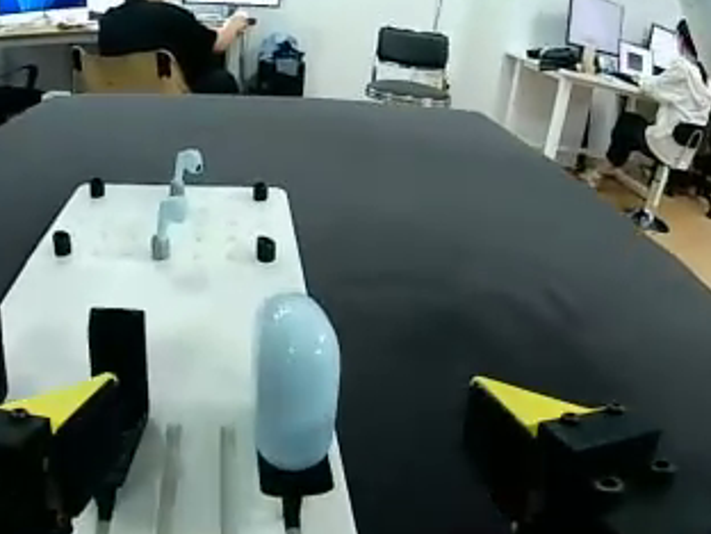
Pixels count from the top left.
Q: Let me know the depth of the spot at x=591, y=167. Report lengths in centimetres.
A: approximately 287.4 cm
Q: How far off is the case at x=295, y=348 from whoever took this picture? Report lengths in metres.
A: approximately 0.126 m
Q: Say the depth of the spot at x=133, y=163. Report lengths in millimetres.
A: approximately 381 mm
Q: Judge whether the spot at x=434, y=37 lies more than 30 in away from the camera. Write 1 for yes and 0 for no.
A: 1
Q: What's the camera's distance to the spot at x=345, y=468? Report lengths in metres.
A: approximately 0.168 m
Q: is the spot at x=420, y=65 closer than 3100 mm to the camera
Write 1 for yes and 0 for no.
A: 1
